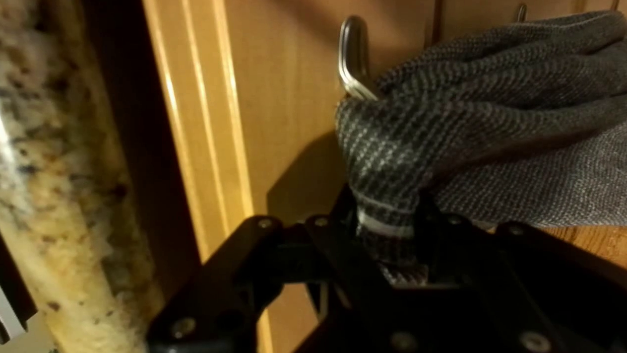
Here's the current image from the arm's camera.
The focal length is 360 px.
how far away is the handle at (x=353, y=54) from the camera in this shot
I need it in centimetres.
~14.6 centimetres
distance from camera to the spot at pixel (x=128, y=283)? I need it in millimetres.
~116 millimetres
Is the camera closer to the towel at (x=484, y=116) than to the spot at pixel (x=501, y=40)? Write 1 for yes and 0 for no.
1
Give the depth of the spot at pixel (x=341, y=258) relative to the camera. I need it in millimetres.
~98 millimetres
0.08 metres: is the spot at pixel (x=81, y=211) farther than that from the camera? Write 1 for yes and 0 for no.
1
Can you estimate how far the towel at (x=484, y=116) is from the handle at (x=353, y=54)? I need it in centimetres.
~5.6 centimetres
